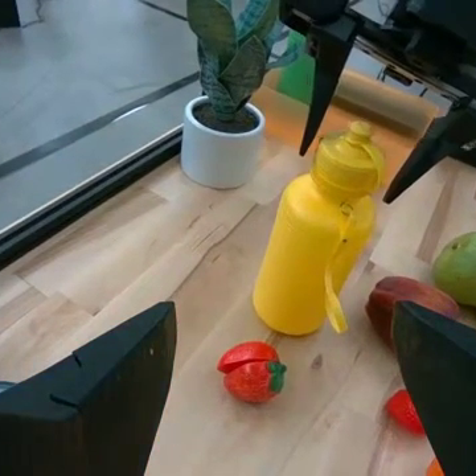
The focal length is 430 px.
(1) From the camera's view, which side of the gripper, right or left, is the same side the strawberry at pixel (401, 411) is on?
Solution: right
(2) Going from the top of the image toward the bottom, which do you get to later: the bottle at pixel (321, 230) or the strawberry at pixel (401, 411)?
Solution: the strawberry
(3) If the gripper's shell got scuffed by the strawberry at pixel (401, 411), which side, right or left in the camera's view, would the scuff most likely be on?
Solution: right
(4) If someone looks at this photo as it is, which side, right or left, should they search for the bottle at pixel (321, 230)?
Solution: right
